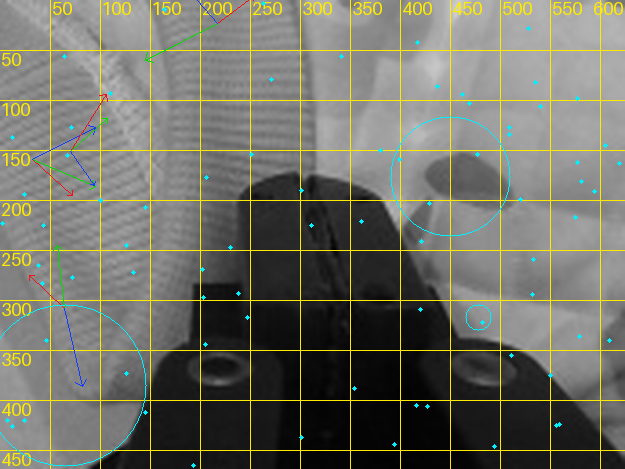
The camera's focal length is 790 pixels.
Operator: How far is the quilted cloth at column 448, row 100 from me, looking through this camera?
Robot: About 0.098 m
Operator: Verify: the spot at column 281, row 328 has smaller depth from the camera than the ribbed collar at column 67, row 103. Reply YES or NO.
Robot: YES
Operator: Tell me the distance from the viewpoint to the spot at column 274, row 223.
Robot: About 0.086 m
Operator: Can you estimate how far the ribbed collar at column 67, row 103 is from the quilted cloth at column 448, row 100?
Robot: About 0.047 m
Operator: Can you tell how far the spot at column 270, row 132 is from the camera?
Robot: About 0.096 m
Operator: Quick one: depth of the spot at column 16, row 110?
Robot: About 0.094 m
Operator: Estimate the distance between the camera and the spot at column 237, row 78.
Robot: About 0.094 m
